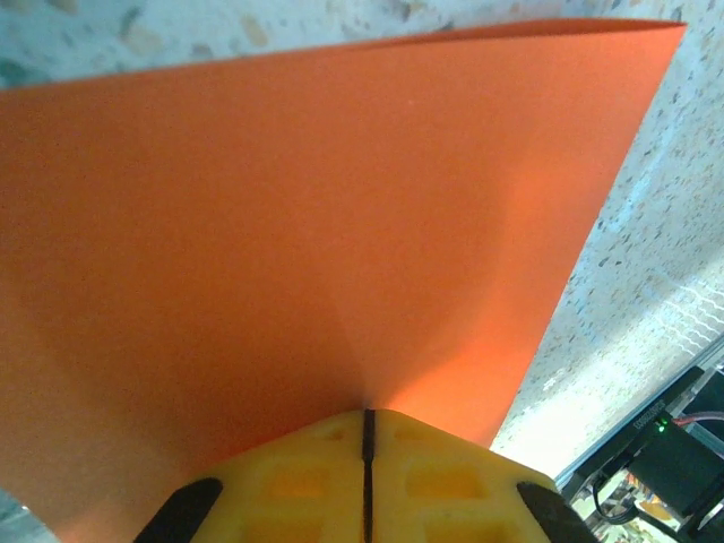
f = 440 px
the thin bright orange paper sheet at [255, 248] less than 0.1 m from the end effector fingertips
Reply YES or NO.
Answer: YES
